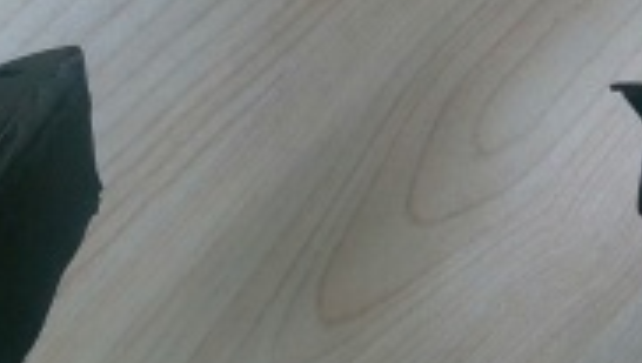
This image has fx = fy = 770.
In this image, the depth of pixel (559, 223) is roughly 0.177 meters.
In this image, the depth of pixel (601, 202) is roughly 0.177 meters.
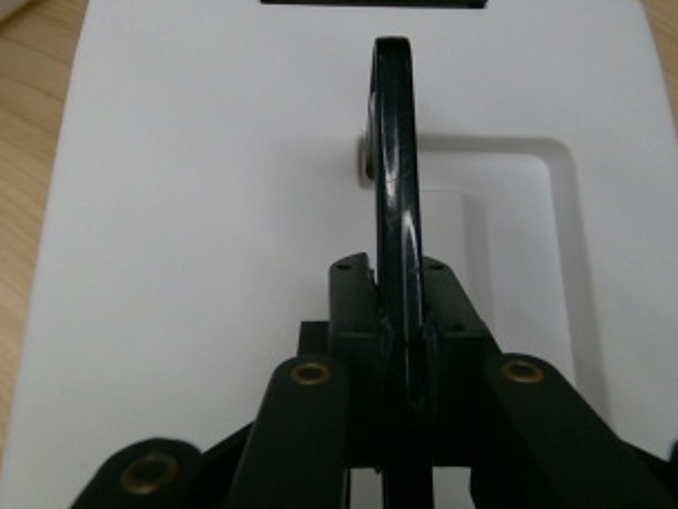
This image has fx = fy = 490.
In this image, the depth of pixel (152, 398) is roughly 0.155 meters.
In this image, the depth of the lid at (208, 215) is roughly 0.176 meters.
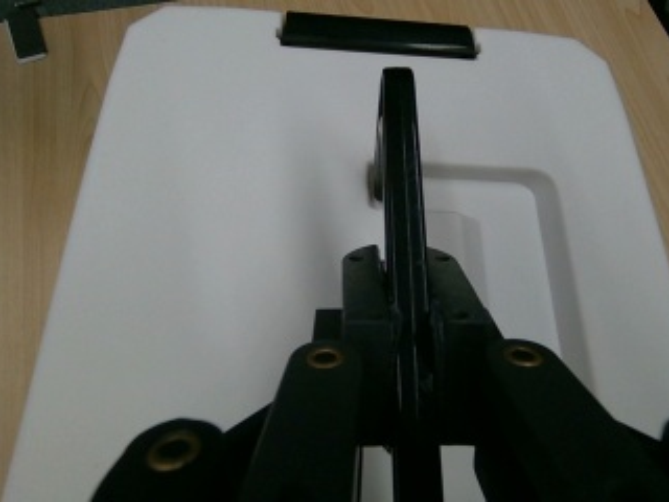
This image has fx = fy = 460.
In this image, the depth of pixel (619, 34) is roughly 0.377 meters.
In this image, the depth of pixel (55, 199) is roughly 0.314 meters.
